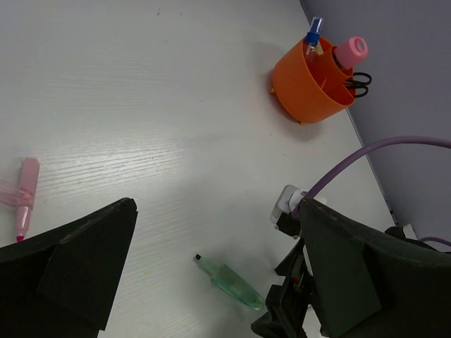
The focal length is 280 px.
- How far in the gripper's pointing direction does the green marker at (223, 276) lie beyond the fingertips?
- Approx. 3 centimeters.
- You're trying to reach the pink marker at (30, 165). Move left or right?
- Left, I think.
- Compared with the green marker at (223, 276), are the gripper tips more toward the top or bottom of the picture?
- The gripper tips are closer to the top edge than the green marker at (223, 276).
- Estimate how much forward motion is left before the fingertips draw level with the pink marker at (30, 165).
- Still 9 centimeters.
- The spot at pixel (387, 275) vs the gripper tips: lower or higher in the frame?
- In the frame, the spot at pixel (387, 275) appears lower than the gripper tips.
